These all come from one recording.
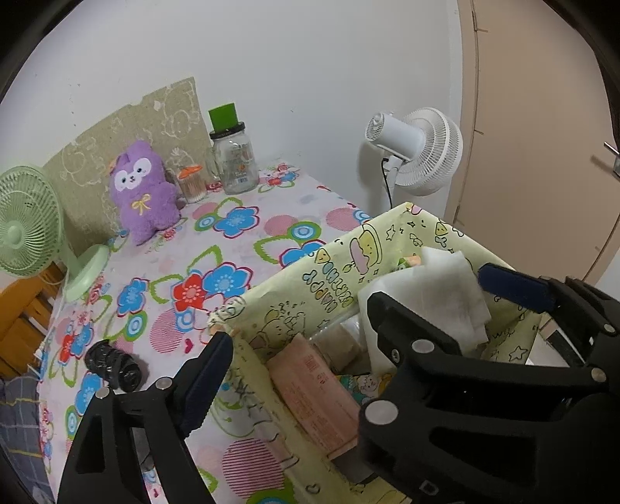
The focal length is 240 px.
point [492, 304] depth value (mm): 151
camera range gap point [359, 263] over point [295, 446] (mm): 97
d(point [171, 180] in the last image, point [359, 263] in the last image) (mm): 502
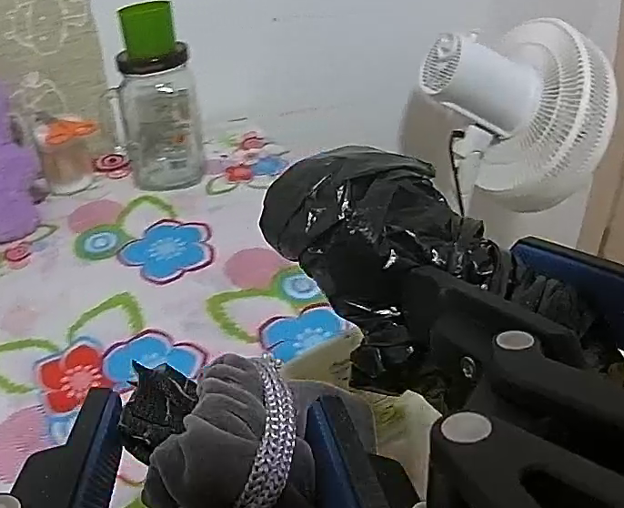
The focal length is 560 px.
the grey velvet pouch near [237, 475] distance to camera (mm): 99
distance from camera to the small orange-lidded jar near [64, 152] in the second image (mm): 532
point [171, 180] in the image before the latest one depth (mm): 461
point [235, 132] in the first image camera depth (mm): 373
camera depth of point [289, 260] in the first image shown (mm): 307
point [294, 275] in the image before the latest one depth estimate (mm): 161
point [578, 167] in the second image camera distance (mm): 668
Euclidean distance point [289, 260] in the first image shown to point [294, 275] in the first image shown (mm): 148
